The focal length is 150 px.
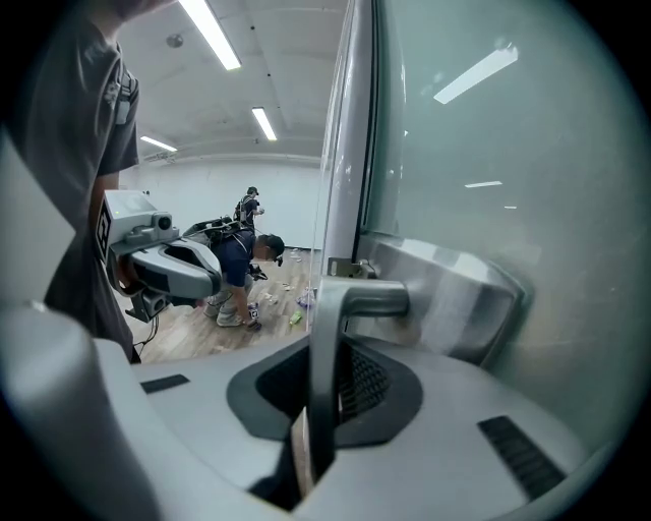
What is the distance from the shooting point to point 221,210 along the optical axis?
3.867 metres

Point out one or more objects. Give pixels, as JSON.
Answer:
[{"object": "handle", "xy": [351, 298]}]

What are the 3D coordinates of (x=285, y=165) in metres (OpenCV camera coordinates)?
(-1.131, -2.552, 4.021)

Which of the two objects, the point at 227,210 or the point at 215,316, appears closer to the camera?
the point at 215,316

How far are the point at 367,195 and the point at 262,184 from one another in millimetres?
4617

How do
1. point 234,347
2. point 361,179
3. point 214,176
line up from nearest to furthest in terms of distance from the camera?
point 361,179
point 234,347
point 214,176

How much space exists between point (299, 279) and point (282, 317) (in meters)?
1.044

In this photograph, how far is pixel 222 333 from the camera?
1206 millimetres

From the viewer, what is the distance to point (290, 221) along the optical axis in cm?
428.9

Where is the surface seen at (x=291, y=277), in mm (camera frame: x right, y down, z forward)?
(-587, 422, 2671)

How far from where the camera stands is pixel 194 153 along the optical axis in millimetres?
3438

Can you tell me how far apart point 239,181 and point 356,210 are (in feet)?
15.939

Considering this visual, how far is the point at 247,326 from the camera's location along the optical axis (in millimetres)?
1345

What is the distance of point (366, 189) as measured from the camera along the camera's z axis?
20.1 centimetres

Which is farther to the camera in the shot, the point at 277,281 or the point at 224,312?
the point at 277,281

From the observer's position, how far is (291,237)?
4.377 meters

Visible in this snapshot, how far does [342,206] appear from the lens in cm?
20.9

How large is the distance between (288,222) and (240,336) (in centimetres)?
349.8
